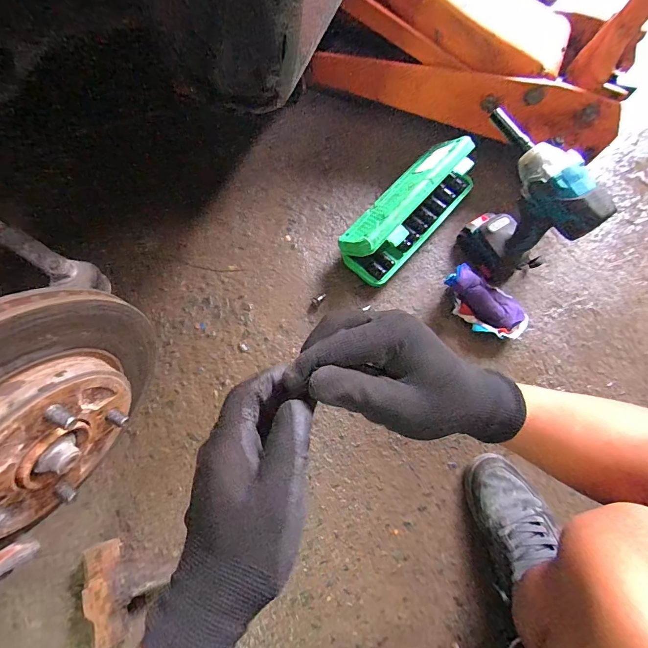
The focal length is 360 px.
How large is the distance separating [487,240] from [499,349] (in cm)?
18.7

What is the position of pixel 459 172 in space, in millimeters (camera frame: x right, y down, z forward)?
(226, -253, 599)

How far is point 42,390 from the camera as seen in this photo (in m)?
0.244

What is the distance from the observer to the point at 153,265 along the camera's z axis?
65.7cm

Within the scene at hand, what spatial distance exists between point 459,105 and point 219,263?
0.536 m

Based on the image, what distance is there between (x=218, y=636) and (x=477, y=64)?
78.4cm

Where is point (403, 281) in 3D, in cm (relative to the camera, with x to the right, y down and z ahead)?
(14.4, -7.8, 65.5)

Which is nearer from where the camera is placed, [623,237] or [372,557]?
[372,557]

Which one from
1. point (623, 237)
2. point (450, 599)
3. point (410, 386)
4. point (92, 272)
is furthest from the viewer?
point (623, 237)

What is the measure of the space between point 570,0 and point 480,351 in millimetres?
1277

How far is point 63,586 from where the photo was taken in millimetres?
536

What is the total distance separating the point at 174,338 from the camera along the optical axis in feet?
2.054

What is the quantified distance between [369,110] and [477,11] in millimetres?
228

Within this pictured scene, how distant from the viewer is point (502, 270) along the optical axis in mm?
622

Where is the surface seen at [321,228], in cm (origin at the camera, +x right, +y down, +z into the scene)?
(-0.4, -18.0, 68.1)

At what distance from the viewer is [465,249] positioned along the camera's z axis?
0.649m

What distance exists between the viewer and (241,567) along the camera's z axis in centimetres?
18.5

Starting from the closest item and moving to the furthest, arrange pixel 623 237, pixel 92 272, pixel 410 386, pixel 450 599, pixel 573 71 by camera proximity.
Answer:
pixel 410 386
pixel 92 272
pixel 450 599
pixel 573 71
pixel 623 237

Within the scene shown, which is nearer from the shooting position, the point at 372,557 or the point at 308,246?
the point at 372,557

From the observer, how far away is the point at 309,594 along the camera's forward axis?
1.749 feet

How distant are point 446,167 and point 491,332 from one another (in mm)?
285

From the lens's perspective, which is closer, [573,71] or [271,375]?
[271,375]

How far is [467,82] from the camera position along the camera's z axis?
24.88 inches
